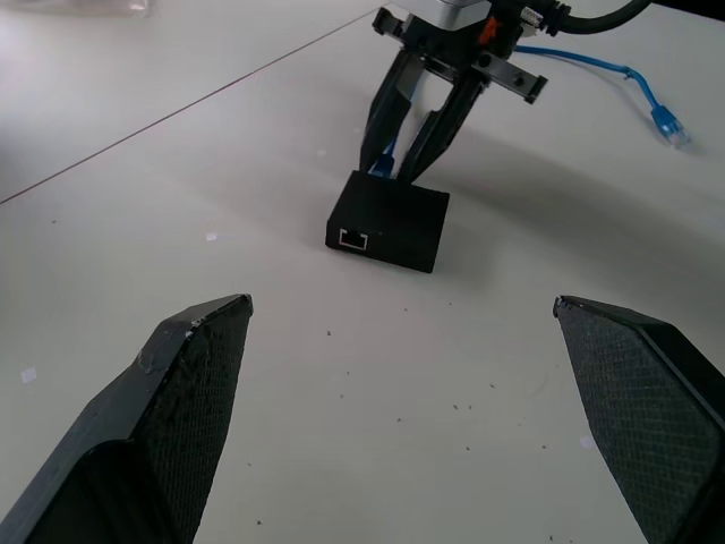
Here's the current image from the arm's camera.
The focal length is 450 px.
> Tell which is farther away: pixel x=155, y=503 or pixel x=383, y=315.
The more distant is pixel x=383, y=315.
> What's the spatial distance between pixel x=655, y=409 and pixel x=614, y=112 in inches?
Around 14.1 inches, point to point.
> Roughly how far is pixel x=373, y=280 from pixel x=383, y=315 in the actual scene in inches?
Straight line: 0.8 inches.
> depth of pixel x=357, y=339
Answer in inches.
Roughly 7.9 inches from the viewpoint.
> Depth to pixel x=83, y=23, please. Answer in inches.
15.3 inches, roughly.
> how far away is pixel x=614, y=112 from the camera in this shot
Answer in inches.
I'd estimate 13.9 inches.
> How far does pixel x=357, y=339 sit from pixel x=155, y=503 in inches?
roughly 5.6 inches
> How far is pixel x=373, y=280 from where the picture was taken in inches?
Depth: 8.8 inches.
